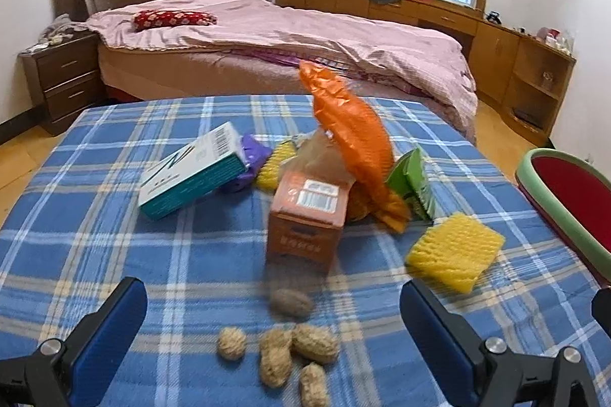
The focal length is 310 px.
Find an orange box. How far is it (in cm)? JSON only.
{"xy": [308, 207], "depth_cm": 18.0}
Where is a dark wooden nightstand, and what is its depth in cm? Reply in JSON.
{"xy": [64, 80], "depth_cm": 136.2}
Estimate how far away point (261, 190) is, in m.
0.271
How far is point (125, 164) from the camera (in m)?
0.295
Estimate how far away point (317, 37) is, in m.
1.000
